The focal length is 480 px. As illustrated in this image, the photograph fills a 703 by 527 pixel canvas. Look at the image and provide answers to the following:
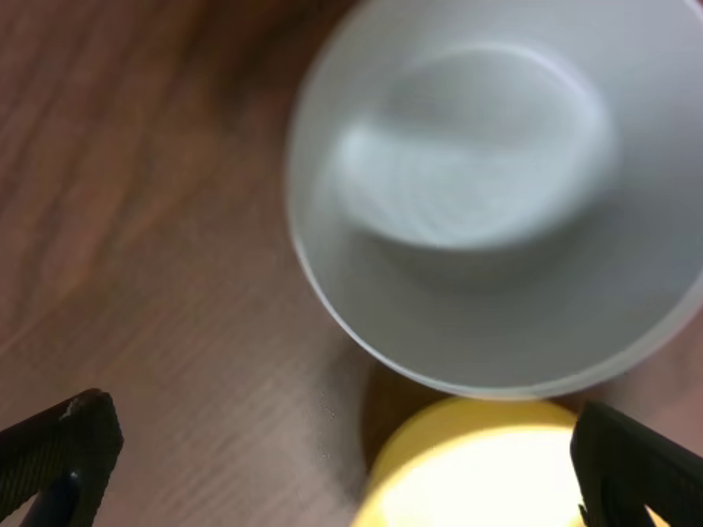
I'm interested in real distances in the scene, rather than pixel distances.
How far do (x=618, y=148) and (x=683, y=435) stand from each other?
115 mm

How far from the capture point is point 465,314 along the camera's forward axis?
17.4 centimetres

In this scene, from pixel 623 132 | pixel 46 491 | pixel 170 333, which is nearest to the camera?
pixel 46 491

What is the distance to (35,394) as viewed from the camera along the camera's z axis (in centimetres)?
19.3

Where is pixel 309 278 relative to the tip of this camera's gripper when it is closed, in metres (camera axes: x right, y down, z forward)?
(-0.012, -0.029, 0.074)

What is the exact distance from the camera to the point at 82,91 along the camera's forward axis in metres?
0.167

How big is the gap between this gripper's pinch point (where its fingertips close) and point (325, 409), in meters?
0.097

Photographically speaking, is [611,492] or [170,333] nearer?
[611,492]

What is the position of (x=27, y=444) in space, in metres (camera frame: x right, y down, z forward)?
(-0.049, 0.027, 0.069)

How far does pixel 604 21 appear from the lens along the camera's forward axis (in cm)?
15.1

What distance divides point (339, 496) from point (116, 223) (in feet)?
0.465

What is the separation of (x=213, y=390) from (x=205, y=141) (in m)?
0.097

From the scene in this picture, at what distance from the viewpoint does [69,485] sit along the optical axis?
8.2 centimetres

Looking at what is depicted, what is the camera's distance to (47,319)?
186 millimetres

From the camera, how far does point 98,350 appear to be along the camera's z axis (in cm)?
18.8

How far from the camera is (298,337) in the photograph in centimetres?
18.3

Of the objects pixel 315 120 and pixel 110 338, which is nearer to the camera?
pixel 315 120

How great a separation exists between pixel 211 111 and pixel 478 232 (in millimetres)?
104

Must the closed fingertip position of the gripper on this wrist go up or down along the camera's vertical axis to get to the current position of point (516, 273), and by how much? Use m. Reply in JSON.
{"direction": "up", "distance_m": 0.031}

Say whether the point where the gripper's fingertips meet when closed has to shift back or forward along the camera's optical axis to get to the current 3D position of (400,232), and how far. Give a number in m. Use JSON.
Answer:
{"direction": "forward", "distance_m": 0.078}

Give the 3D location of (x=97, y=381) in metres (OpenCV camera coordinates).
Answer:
(-0.104, 0.048, 0.191)

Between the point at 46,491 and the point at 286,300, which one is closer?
the point at 46,491

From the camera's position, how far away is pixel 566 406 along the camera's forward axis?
7.35 inches

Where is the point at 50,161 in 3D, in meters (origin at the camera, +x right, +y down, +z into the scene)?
(-0.112, -0.038, 0.173)

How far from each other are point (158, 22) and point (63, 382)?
14.6 cm

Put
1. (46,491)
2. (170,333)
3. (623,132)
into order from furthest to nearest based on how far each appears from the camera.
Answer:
(170,333) → (623,132) → (46,491)

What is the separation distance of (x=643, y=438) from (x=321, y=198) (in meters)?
0.121
